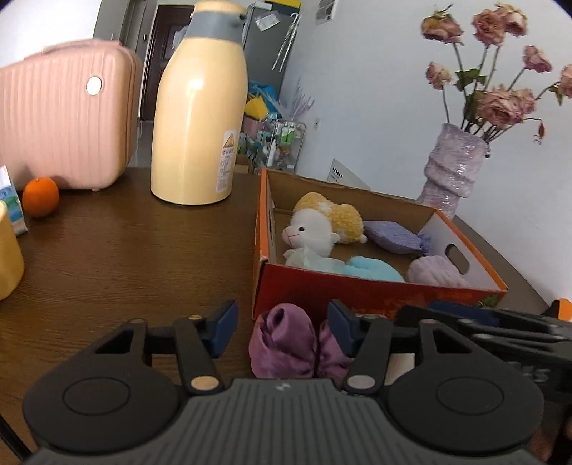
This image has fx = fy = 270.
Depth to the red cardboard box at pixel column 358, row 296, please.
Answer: approximately 22.2 centimeters
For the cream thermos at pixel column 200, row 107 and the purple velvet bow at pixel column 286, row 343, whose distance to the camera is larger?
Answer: the cream thermos
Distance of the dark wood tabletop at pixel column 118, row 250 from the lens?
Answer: approximately 26.4 centimeters
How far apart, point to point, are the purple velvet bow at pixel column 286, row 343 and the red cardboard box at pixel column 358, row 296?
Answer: approximately 8.4 centimeters
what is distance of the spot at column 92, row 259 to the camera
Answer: approximately 24.1 centimeters
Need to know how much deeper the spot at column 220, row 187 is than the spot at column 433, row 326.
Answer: approximately 30.9 centimeters
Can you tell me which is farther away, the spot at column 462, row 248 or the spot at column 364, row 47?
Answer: the spot at column 364, row 47
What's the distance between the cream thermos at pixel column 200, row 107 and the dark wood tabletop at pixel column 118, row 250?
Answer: approximately 20.9 centimeters
